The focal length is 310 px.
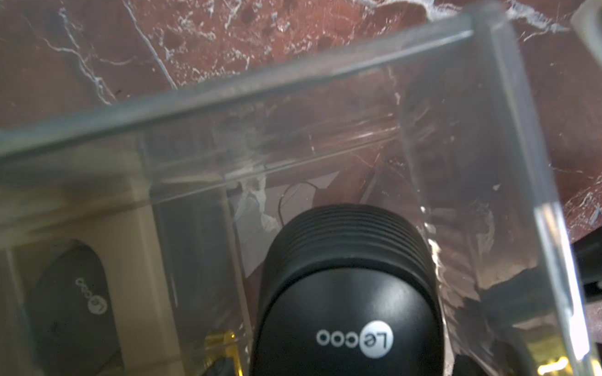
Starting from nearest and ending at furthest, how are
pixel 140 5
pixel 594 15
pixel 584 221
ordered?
1. pixel 594 15
2. pixel 584 221
3. pixel 140 5

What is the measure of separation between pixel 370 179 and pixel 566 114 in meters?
0.128

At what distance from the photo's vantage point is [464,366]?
8.1cm

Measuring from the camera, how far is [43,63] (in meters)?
0.234

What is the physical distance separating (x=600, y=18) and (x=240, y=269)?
20.6cm

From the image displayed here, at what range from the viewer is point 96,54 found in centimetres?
22.7

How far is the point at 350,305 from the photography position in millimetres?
81

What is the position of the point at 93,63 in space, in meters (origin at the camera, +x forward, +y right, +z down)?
(0.227, -0.135, -0.077)

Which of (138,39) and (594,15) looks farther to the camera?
(138,39)

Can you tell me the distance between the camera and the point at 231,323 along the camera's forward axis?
0.211 meters

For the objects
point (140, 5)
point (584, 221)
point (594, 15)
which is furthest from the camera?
point (140, 5)

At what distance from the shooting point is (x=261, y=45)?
0.206 meters

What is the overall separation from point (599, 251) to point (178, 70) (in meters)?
0.236

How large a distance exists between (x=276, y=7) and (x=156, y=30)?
0.080 m

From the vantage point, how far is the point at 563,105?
172 millimetres

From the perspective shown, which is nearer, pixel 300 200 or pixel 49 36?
pixel 300 200

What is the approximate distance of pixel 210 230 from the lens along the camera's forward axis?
0.697 ft

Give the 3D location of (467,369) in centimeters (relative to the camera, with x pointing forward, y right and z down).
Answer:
(7.9, 4.6, 4.7)

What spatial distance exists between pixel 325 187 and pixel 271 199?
0.116ft

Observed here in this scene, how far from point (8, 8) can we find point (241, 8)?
0.522 ft

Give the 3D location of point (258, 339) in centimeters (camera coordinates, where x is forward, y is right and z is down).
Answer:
(8.8, -1.1, 4.0)

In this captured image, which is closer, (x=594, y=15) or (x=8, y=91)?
(x=594, y=15)

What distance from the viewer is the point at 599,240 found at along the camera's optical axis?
0.093 metres
